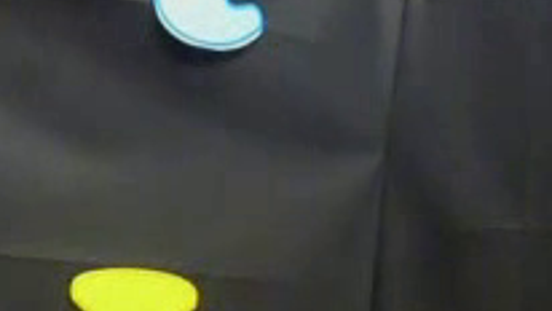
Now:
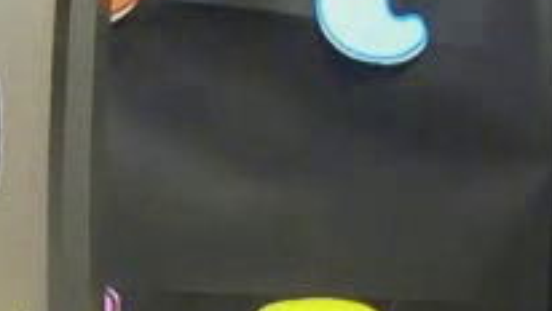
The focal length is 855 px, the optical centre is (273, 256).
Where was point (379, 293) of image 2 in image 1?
[197, 267]
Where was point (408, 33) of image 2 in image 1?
[244, 21]
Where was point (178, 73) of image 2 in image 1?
[19, 51]
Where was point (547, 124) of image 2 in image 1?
[382, 115]
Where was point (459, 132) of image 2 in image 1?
[291, 118]
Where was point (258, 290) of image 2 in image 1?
[78, 258]
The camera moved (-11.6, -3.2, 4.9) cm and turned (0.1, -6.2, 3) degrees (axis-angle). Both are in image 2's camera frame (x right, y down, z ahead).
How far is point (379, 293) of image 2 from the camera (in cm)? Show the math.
In image 1: (197, 267)
Lens distortion: too large to triangulate
Estimated depth ≈ 112.3 cm
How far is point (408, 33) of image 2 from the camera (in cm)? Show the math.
In image 1: (244, 21)
Lens distortion: too large to triangulate
Estimated depth ≈ 113.9 cm
